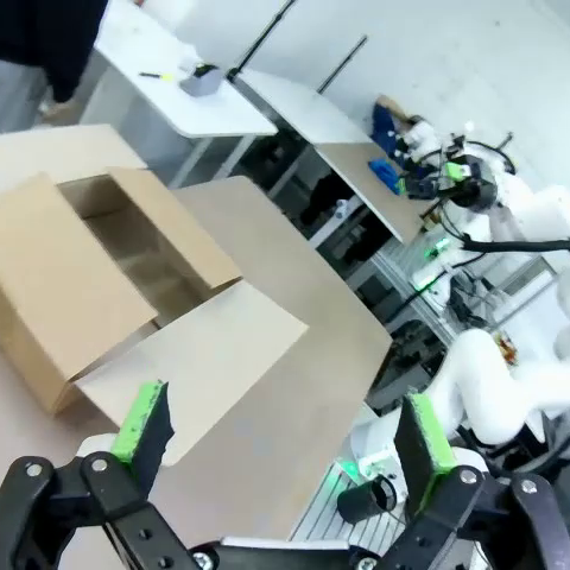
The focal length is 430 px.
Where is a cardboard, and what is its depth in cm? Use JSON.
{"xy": [220, 349], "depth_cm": 54.9}
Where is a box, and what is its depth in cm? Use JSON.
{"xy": [77, 266], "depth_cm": 45.3}
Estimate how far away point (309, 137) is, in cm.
179.9
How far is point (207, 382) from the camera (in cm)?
49.9
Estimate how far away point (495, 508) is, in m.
0.082
